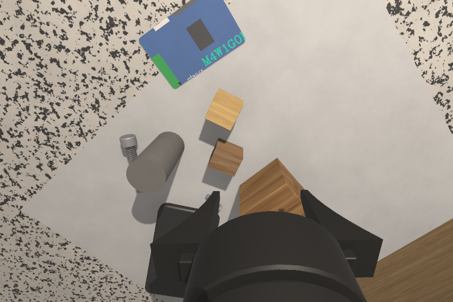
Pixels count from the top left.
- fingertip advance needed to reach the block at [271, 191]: 1.2 inches.
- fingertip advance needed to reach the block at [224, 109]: 2.2 inches.
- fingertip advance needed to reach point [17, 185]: 3.1 inches.
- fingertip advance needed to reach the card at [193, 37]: 3.2 inches.
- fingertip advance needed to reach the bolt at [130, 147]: 2.8 inches.
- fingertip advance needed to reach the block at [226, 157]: 2.2 inches.
